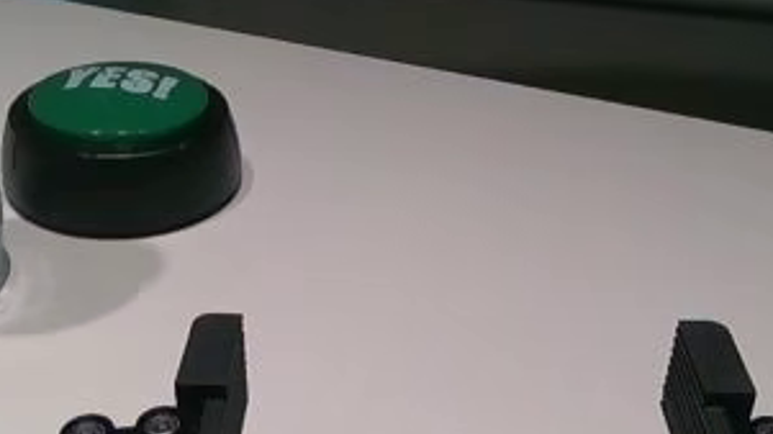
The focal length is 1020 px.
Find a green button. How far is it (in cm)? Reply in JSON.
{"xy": [124, 106], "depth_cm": 34.3}
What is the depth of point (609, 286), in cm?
33.4
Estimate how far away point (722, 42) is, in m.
0.794
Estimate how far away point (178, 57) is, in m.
0.469
